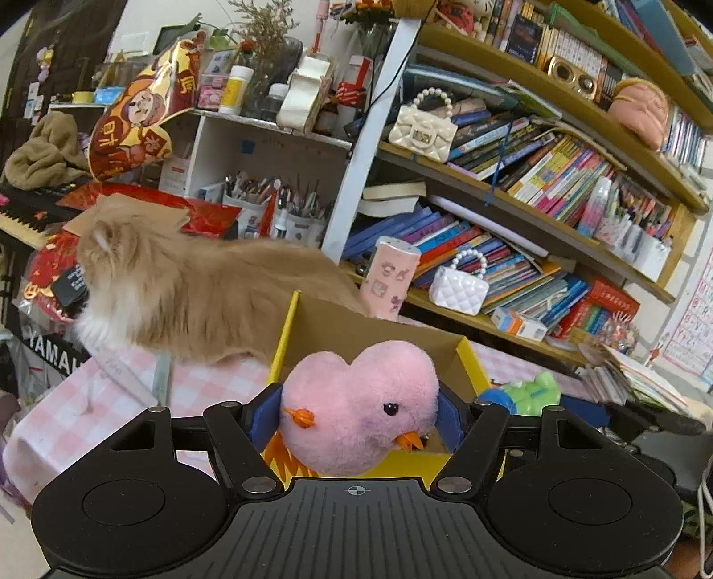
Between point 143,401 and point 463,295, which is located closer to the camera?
point 143,401

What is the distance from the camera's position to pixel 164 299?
374mm

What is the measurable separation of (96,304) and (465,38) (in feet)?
2.579

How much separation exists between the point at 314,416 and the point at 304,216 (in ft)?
2.586

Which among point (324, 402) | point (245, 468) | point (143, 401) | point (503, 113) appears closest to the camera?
point (245, 468)

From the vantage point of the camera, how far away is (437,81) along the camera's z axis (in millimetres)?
554

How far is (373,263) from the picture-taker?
1.937ft

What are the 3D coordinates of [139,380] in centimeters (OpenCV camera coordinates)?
(-26.0, 8.7, 32.6)

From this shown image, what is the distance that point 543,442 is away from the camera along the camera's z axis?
0.070 m

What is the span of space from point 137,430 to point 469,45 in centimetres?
77.9

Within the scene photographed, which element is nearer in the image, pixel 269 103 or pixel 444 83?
pixel 444 83

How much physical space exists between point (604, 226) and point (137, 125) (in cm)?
114.7

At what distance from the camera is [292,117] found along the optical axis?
20.72 inches

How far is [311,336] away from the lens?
433 mm

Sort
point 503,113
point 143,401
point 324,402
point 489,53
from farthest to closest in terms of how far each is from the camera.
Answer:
point 503,113 → point 489,53 → point 143,401 → point 324,402

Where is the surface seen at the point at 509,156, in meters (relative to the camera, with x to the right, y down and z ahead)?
(0.339, -0.339, 0.640)

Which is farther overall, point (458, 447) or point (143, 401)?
point (143, 401)

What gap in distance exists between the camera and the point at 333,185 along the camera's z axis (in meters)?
0.888

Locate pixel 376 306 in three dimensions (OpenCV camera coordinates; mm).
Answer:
(33, 0, 611)

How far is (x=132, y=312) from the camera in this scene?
0.346 m

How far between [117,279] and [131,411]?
156 mm

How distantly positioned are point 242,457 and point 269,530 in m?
0.025

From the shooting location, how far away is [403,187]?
69.5 cm
